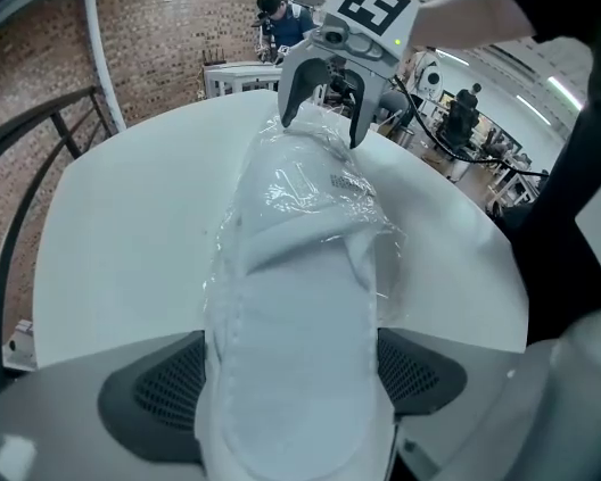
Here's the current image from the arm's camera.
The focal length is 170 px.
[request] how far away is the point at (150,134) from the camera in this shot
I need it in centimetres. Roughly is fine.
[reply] 25 cm.
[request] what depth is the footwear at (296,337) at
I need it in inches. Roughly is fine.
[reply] 3 in.
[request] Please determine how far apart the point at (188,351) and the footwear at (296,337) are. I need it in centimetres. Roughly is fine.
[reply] 5 cm.
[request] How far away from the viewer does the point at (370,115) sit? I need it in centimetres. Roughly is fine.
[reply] 17 cm.
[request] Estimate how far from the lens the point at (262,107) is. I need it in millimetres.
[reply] 345 mm.
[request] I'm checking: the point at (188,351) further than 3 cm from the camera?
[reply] Yes.
